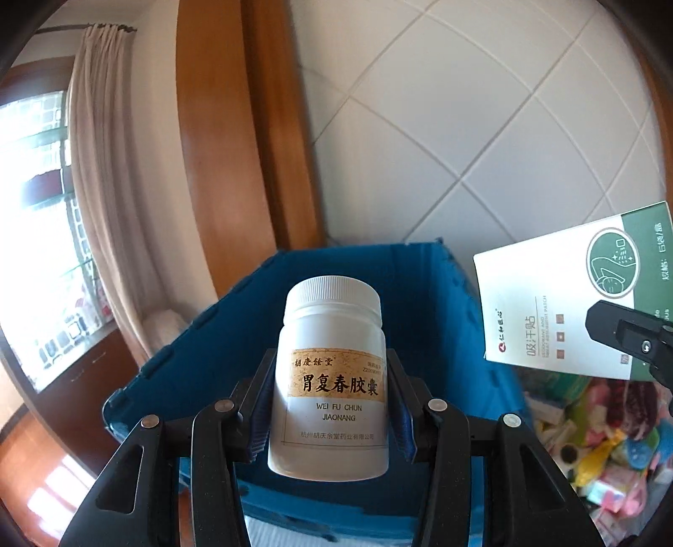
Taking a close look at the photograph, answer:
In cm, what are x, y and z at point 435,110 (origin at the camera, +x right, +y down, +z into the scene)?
(30.0, -51.5, 58.2)

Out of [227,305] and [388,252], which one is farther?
[388,252]

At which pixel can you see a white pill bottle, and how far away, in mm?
(332,378), 81 mm

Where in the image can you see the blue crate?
(433,303)

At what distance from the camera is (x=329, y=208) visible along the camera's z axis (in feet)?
2.654

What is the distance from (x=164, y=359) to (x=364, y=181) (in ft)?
2.294

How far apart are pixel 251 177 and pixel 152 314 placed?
36.72 inches

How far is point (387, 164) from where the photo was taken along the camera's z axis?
699mm

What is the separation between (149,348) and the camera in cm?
97.6

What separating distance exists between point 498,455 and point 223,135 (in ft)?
2.789

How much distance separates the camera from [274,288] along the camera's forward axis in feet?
1.866

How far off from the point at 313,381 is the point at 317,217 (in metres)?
0.709

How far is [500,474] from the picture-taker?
0.044 metres

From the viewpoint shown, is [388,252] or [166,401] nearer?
[166,401]

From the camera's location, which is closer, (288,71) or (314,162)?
(288,71)

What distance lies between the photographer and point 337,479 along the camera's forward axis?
0.065m

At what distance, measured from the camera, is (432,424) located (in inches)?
2.71

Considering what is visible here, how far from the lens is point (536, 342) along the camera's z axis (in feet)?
0.362

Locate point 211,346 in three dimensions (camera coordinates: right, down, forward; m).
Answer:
(-0.186, 0.091, 0.364)
